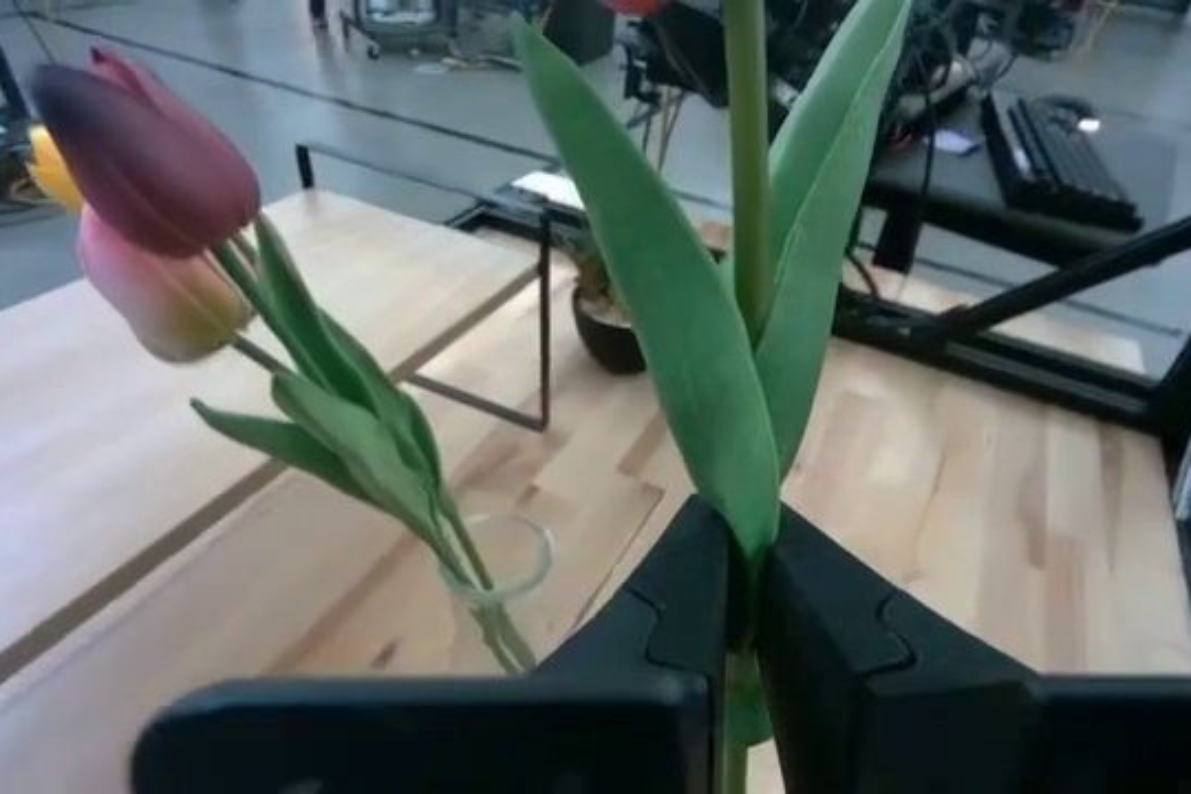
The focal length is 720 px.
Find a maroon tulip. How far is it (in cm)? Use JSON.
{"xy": [164, 175], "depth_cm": 15.8}
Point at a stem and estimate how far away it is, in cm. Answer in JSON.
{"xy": [746, 276], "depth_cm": 9.8}
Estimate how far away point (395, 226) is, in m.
0.511
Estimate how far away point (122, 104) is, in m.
0.153
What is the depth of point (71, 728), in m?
0.346
